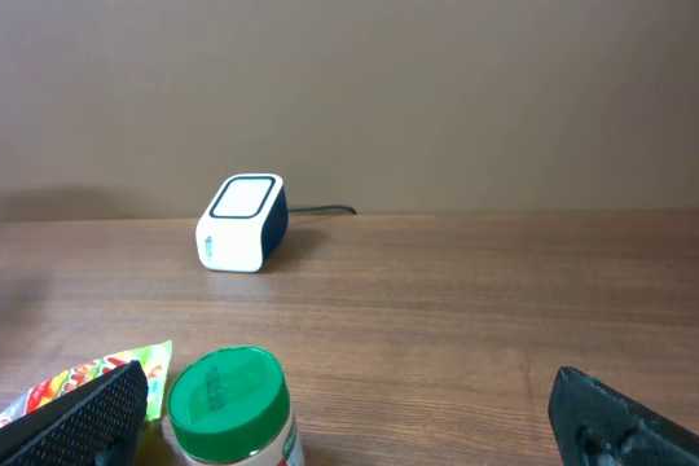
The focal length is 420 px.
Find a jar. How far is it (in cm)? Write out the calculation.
Pixel: (229, 403)
Endpoints: (174, 427), (289, 401)
Size in pixels = √((289 - 174)² + (427 - 401)²) = 118 px
Physical size ≈ 5.9 cm
Distance from the camera = focal length × physical size / size in pixels = 420 × 5.9 / 118 = 21.0 cm
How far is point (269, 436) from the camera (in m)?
0.22
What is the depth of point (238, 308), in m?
0.45
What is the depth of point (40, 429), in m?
0.06
